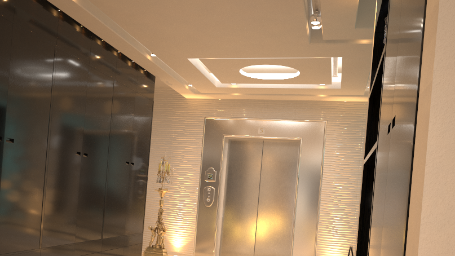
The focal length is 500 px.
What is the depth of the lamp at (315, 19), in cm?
451.6
